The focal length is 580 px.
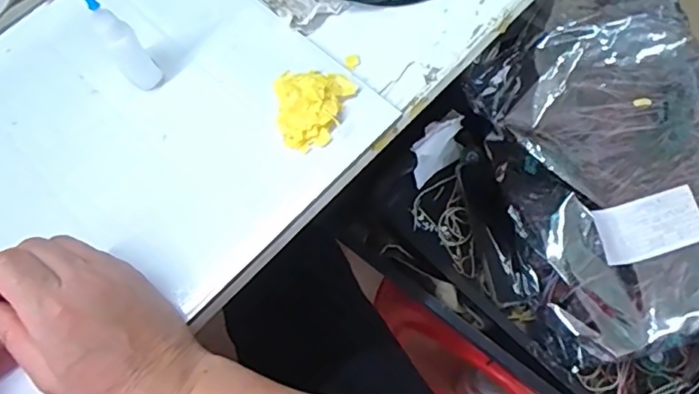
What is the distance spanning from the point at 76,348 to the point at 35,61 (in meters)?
0.26

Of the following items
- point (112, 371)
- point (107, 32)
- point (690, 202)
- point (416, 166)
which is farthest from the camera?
point (416, 166)

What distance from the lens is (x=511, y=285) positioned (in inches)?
23.92

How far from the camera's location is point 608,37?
0.55 m

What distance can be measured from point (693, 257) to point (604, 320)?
0.337ft

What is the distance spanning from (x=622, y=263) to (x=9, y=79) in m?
0.54

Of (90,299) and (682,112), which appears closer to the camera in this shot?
(90,299)

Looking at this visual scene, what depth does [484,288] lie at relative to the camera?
24.18 inches

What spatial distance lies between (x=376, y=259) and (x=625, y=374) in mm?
275

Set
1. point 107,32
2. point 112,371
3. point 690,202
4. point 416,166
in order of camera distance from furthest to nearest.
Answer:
point 416,166 → point 690,202 → point 107,32 → point 112,371

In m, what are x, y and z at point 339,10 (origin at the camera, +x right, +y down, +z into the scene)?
(-0.008, -0.145, 0.441)

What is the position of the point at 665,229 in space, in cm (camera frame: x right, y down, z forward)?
(28.8, 2.9, 51.8)

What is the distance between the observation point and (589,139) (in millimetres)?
593

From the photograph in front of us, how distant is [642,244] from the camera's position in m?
0.52

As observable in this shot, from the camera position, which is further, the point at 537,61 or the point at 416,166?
the point at 416,166

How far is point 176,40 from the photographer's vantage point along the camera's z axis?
43.9cm

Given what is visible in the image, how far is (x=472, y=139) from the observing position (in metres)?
0.66

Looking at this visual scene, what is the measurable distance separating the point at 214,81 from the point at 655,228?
15.97 inches

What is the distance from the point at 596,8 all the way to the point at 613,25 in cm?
2.4

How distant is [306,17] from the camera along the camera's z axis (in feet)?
1.43

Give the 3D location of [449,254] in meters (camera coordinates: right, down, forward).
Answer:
(0.109, 0.062, 0.627)

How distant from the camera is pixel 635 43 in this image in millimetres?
556

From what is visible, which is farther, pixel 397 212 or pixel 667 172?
pixel 397 212
